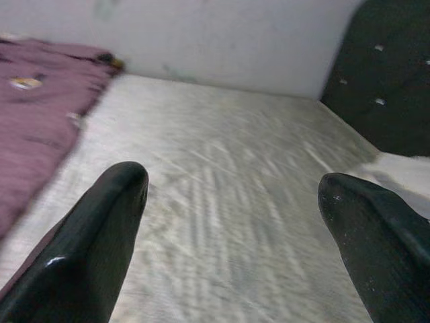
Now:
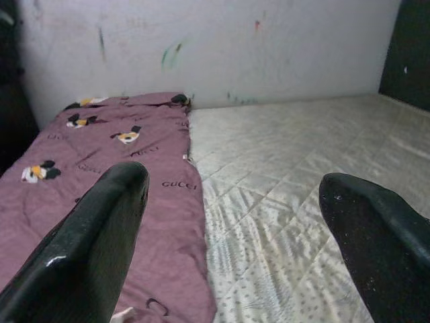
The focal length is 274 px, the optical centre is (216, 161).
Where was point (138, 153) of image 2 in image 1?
[23, 100]
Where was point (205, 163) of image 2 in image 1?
[99, 128]
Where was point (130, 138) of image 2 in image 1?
[27, 84]
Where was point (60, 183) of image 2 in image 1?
out of view
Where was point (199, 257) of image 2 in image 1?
[4, 219]
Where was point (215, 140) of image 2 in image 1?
[124, 108]
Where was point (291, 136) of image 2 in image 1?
[206, 120]
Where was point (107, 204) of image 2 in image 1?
on the gripper
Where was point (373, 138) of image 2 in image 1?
[286, 139]
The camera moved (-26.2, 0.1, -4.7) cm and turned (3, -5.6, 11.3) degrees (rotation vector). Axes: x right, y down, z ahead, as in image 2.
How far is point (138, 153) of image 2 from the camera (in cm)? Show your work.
Match in image 1: (23, 100)
Lens distortion: small
Corrected for the turn = (23, 100) rotated by (-3, 5.6, -11.3) degrees = (55, 152)
Disparity in x = 55 - 138 = -83 px
Pixels from centre = 55 - 216 = -161 px
Depth = (focal length × move right - pixels from centre × move ahead) / disparity = (274 × (-26.2) - (-161) × (-4.7)) / (-83) = (-7178.8 - 756.7) / (-83) = -7935.5 / (-83) = 95.6 cm
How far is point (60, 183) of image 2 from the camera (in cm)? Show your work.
Match in image 1: out of view, so can't triangulate
Depth by eye ≈ 81.7 cm
